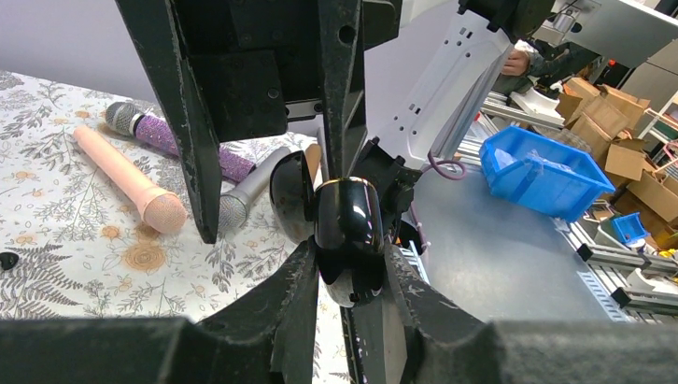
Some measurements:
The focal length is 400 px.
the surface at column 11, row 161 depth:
53 centimeters.
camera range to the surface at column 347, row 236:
12 centimeters.
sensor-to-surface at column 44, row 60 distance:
71 centimeters.
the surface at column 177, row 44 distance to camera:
17 centimeters.
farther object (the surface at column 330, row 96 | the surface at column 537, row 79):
The surface at column 537, row 79.
